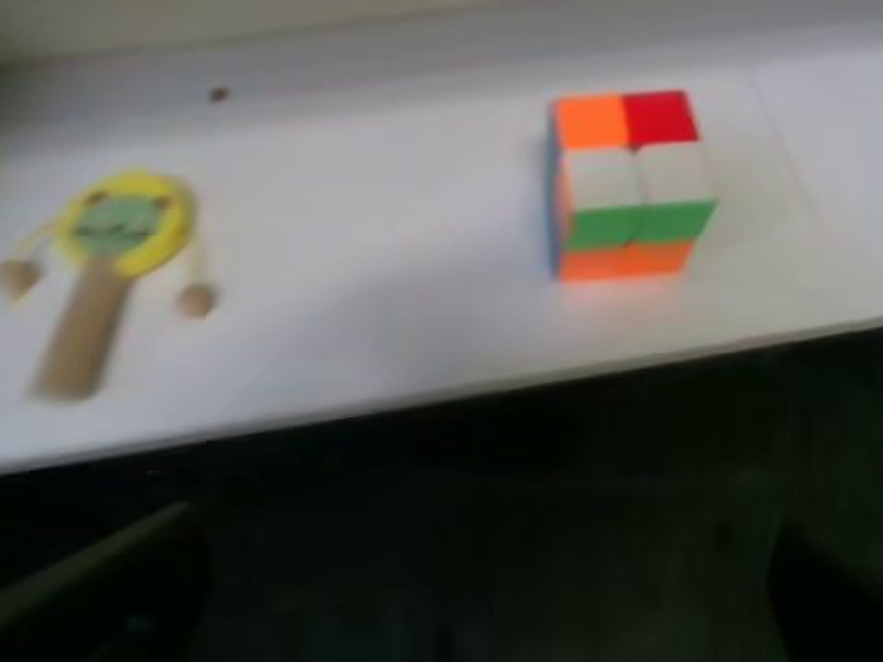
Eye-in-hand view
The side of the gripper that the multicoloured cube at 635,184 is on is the right.
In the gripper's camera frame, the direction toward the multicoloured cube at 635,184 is up.
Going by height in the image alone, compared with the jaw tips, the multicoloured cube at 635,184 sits higher.
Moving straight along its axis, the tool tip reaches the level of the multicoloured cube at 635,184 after 13.7 cm.
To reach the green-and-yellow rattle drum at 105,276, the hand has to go left.
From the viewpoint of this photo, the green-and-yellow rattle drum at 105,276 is 24.2 cm away.
